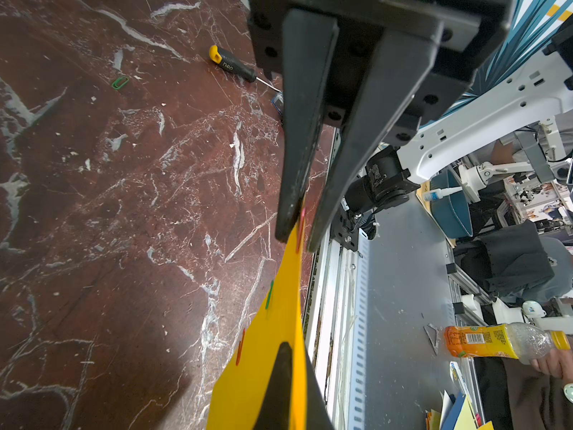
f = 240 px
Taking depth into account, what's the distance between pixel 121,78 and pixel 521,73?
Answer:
~0.488 metres
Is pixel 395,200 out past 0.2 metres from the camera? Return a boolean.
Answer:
True
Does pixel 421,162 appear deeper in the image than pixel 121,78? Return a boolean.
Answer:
True
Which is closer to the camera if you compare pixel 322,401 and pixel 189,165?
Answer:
Closer: pixel 322,401
